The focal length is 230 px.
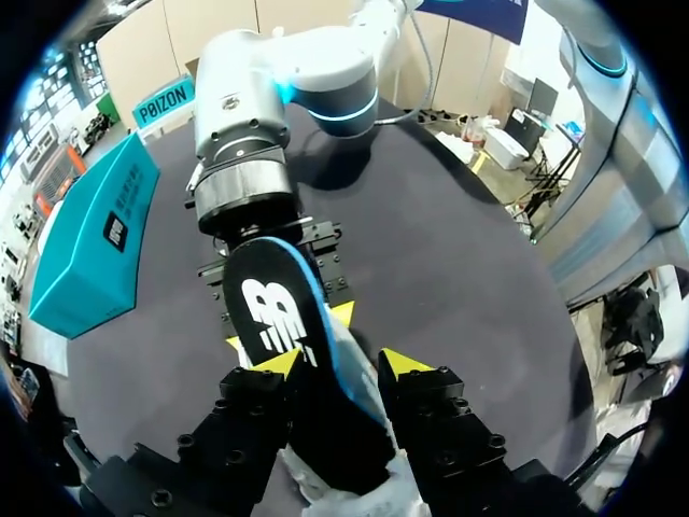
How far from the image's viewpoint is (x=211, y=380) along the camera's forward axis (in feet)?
0.670

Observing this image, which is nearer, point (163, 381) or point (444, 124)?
point (163, 381)

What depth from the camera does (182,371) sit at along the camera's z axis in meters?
0.206

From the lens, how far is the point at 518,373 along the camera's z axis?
0.201 m

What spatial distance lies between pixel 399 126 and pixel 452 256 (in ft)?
1.139

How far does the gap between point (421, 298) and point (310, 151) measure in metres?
0.325

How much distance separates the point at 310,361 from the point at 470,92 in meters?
2.902

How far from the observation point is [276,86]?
174 millimetres

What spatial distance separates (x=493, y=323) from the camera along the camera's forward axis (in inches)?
9.27

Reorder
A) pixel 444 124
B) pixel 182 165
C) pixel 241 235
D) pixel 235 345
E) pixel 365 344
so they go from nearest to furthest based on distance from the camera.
pixel 241 235 < pixel 235 345 < pixel 365 344 < pixel 182 165 < pixel 444 124

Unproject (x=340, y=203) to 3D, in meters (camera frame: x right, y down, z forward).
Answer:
(-0.002, -0.089, 0.323)

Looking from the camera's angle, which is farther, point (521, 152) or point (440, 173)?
point (521, 152)

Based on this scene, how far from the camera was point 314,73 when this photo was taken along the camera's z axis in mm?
162

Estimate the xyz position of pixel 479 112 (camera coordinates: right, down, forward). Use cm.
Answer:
(162.1, -178.9, 187.8)

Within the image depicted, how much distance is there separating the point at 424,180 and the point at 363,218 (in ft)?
0.467

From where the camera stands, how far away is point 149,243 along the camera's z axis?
295 mm

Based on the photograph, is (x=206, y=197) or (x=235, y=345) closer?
(x=206, y=197)

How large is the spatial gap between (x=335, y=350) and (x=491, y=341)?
219 mm

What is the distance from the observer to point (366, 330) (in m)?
0.238

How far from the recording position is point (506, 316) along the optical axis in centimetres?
23.9

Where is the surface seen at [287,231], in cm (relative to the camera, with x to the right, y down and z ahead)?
(-4.4, -2.6, 17.8)

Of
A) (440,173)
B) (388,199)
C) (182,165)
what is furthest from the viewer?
(182,165)
